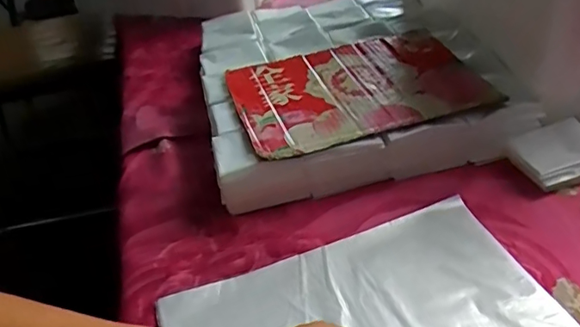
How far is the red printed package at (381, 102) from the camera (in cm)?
59.5
